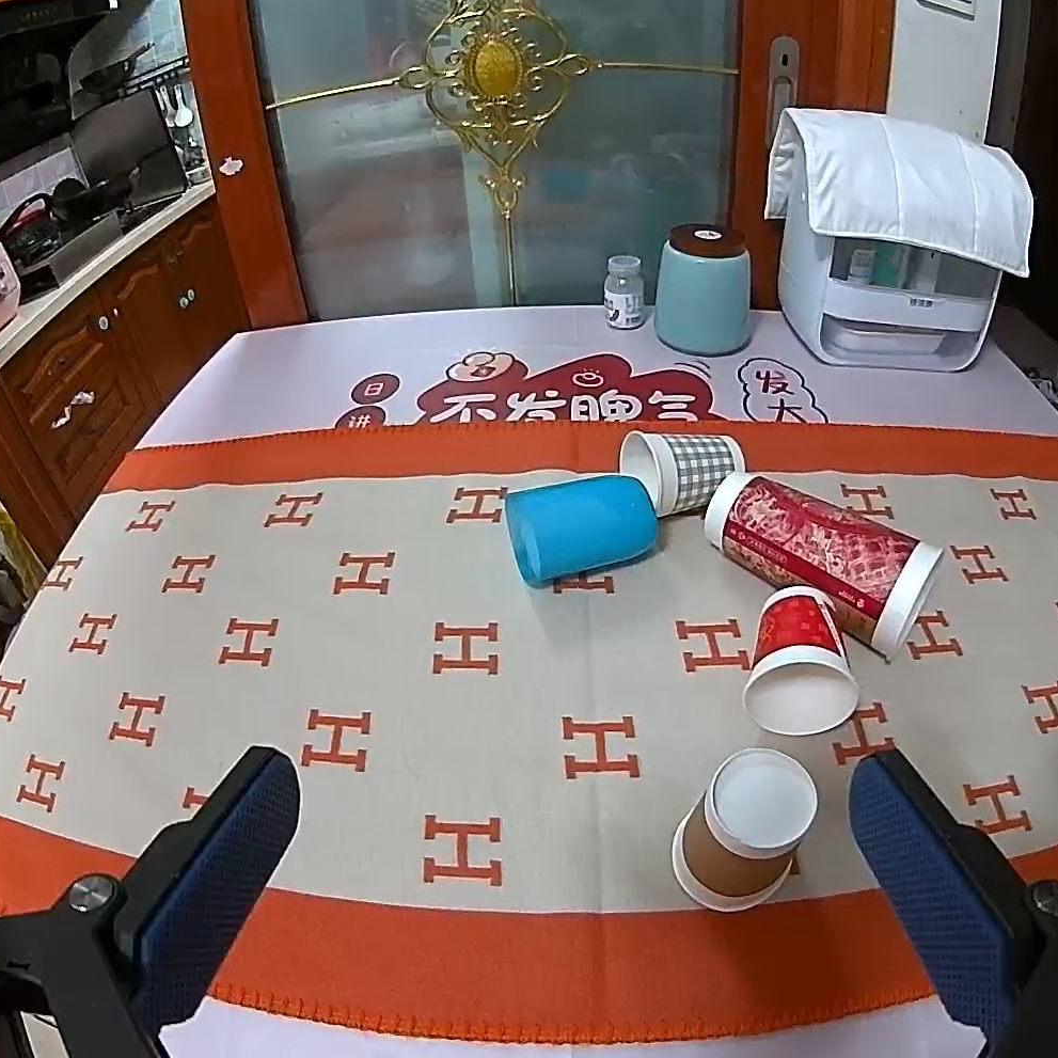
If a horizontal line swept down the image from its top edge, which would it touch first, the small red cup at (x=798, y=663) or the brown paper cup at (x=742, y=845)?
the small red cup
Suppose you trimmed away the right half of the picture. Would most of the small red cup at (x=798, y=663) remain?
no
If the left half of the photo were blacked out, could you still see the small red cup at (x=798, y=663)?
yes
